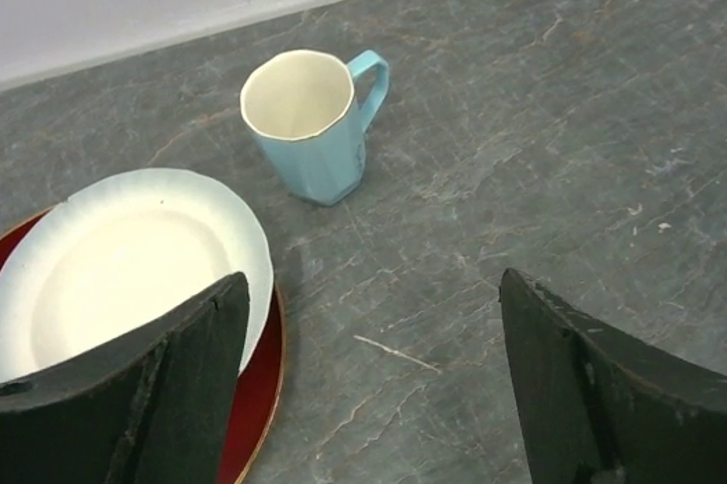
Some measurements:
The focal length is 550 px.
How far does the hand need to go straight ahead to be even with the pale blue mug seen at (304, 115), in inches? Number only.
9.9
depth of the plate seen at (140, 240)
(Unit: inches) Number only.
16.5
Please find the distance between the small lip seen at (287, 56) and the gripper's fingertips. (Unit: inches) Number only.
11.5
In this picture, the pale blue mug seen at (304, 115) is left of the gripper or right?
left
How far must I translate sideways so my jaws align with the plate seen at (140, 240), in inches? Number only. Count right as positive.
-7.2
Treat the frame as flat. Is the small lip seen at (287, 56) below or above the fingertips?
above
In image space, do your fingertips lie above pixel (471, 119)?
no
